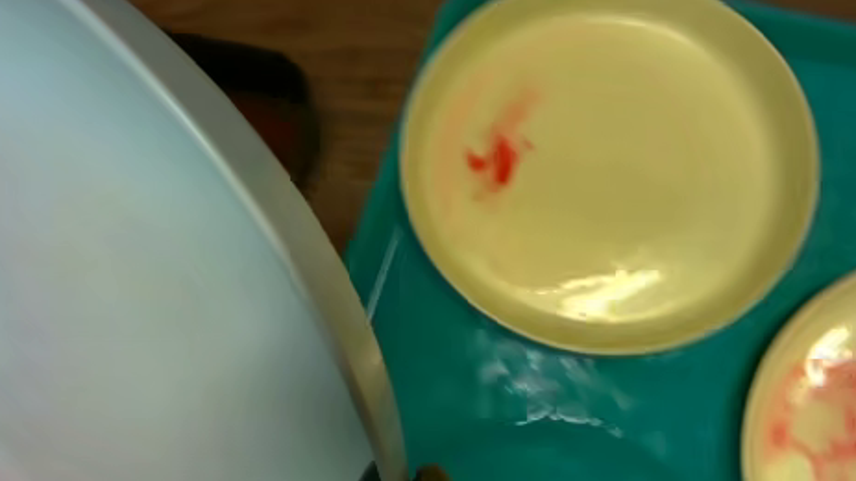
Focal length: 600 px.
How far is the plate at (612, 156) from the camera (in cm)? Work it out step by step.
Physical size ~ 18.9 cm
Edge pixels: (402, 161), (816, 161)
Size in the image = 816 - 402 = 414 px
Distance = focal length * physical size / size in the image = 600 * 18.9 / 414 = 27.4 cm
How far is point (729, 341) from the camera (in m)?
0.27
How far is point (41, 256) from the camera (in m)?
0.10
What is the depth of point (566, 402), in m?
0.28
